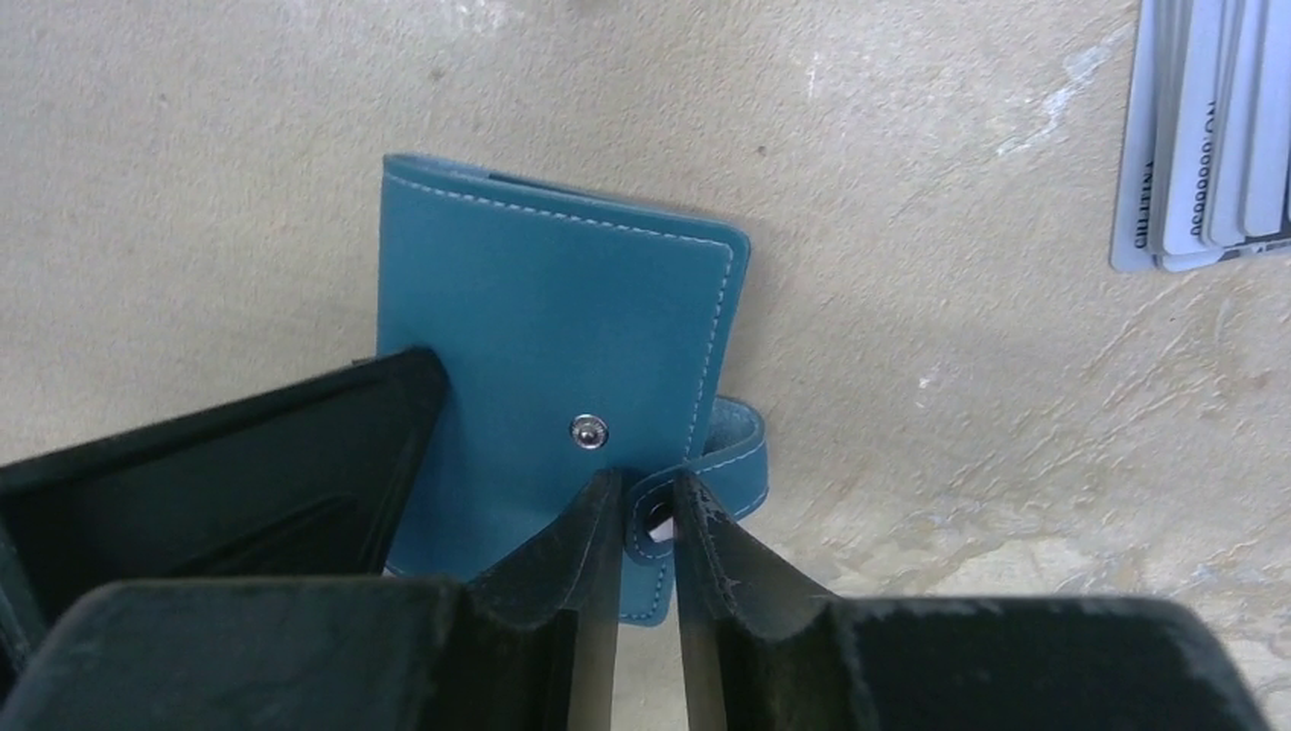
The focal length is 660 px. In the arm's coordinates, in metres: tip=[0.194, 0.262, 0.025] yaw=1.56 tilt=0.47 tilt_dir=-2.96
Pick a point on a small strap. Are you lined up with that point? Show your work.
Small strap: at (734, 459)
Spot straight below the gripper: (649, 491)
Offset right in the image ~ 0.019 m
Offset up in the image ~ 0.006 m
Image right, in the arm's axes = (cos(yaw), sin(yaw)) = (cos(1.56), sin(1.56)) = (0.011, 1.000)
Image up, in the arm's axes = (-sin(yaw), cos(yaw)) = (-1.000, 0.011)
Move = offset right * image right + offset up * image up = 0.019 * (0.011, 1.000) + 0.006 * (-1.000, 0.011) = (-0.006, 0.019) m
Target = tip + move = (0.194, 0.262) + (-0.006, 0.019) = (0.188, 0.281) m
Distance to move = sqrt((-0.006)**2 + 0.019**2) = 0.01992 m
Lined up (within 0.02 m)? 0.01992 < 0.02, so yes
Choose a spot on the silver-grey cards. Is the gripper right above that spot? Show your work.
Silver-grey cards: at (1203, 137)
Spot straight below the gripper: (649, 491)
Offset right in the image ~ 0.102 m
Offset up in the image ~ 0.076 m
Image right, in the arm's axes = (cos(yaw), sin(yaw)) = (cos(1.56), sin(1.56)) = (0.011, 1.000)
Image up, in the arm's axes = (-sin(yaw), cos(yaw)) = (-1.000, 0.011)
Move = offset right * image right + offset up * image up = 0.102 * (0.011, 1.000) + 0.076 * (-1.000, 0.011) = (-0.075, 0.103) m
Target = tip + move = (0.194, 0.262) + (-0.075, 0.103) = (0.119, 0.365) m
Distance to move = sqrt((-0.075)**2 + 0.103**2) = 0.127 m
Lined up (within 0.02 m)? 0.127 >= 0.02, so no
